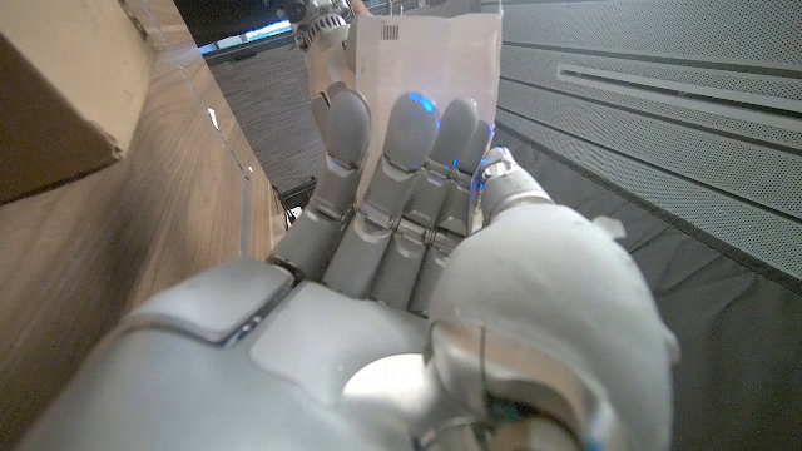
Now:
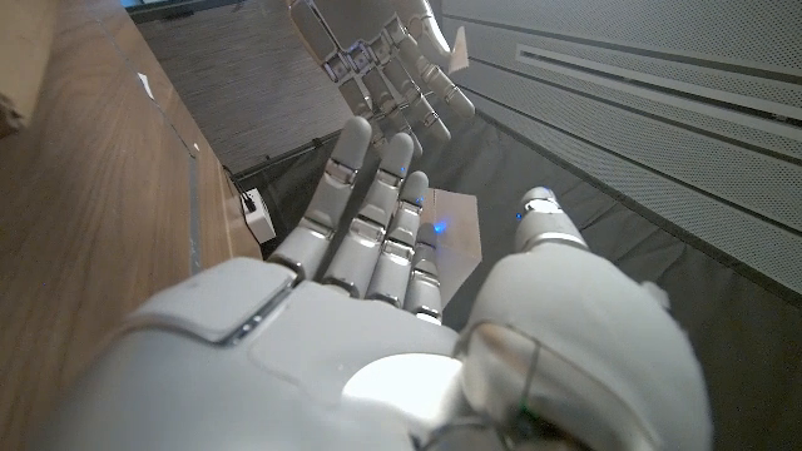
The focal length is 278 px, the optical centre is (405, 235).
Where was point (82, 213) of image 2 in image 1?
[156, 226]
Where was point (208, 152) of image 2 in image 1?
[260, 174]
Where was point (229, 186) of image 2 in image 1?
[277, 204]
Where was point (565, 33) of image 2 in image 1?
[610, 49]
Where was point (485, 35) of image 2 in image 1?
[524, 57]
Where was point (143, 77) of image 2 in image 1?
[212, 111]
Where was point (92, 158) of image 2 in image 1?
[167, 181]
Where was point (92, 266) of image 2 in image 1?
[159, 270]
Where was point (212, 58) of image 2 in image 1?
[269, 91]
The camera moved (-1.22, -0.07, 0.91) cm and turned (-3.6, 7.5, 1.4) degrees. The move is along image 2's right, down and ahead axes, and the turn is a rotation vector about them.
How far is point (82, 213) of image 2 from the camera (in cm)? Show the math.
Same point in image 1: (156, 226)
Lens distortion: small
Without the rotation = (156, 226) rotated by (3.6, -7.5, -1.4) degrees = (80, 213)
Parallax in x = 80 − 82 = -2 px, too small to triangulate
Depth by eye ≈ 19.3 cm
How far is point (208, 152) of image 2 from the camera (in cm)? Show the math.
Same point in image 1: (260, 174)
Lens distortion: small
Without the rotation = (260, 174) rotated by (3.6, -7.5, -1.4) degrees = (205, 154)
Parallax in x = 205 − 208 = -3 px, too small to triangulate
Depth by eye ≈ 65.8 cm
